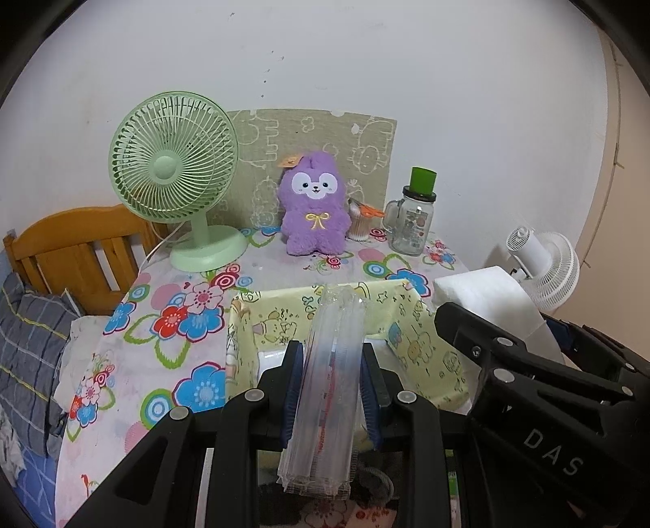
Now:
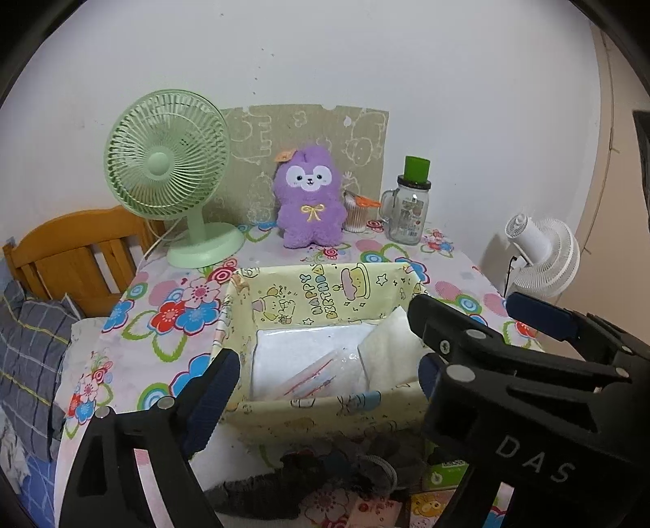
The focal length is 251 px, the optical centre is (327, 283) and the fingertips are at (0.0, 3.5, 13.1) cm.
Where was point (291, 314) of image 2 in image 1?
[292, 336]
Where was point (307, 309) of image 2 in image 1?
[308, 329]
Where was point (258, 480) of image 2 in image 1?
[262, 489]
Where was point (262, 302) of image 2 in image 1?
[263, 325]
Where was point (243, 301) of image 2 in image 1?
[244, 326]
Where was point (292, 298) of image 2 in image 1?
[294, 320]
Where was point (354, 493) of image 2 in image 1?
[353, 501]
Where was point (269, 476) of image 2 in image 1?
[272, 486]
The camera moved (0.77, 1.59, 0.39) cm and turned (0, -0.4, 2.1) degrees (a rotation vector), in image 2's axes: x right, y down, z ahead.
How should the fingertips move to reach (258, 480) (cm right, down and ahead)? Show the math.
In image 1: (262, 489)
Lens distortion: too large to triangulate
Estimated depth ≈ 13.5 cm
Right of the camera ≈ -5.0 cm
Down from the camera ≈ 14.3 cm
Offset = (right, down, depth) − fingertips = (-5.0, 14.3, 13.5) − (0.0, 3.5, 13.1) = (-5.0, 10.8, 0.4) cm
If I closed now, would that point be between the fingertips? no
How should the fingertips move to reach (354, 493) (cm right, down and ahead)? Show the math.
In image 1: (353, 501)
Lens distortion: too large to triangulate
Estimated depth ≈ 16.1 cm
Right of the camera ≈ 2.4 cm
Down from the camera ≈ 18.3 cm
Offset = (right, down, depth) − fingertips = (2.4, 18.3, 16.1) − (0.0, 3.5, 13.1) = (2.4, 14.8, 3.0) cm
If I closed now, would that point be between the fingertips? no
